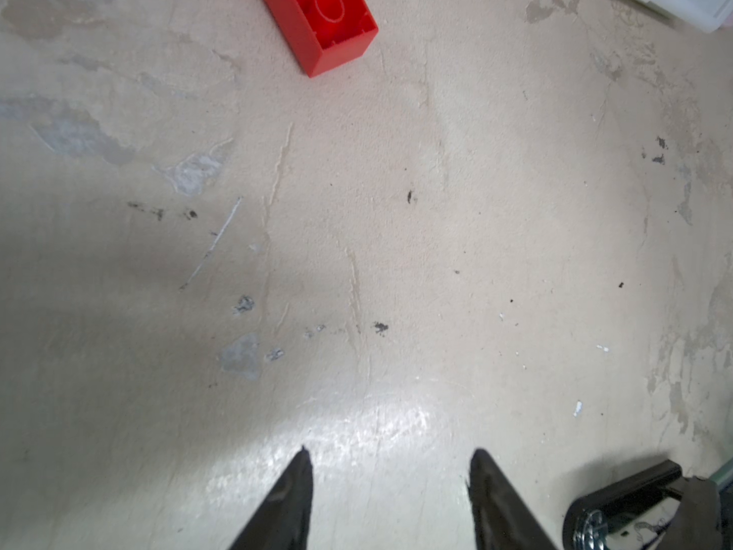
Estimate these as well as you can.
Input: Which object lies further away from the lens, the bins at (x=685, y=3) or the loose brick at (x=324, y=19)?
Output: the bins
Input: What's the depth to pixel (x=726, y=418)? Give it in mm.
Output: 337 mm
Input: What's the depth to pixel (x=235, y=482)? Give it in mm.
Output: 139 mm
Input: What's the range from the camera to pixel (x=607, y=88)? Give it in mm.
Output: 263 mm
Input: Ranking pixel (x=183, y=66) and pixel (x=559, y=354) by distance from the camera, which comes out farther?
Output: pixel (x=559, y=354)
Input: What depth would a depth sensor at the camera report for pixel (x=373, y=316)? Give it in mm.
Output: 166 mm
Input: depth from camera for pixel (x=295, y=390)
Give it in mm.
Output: 149 mm
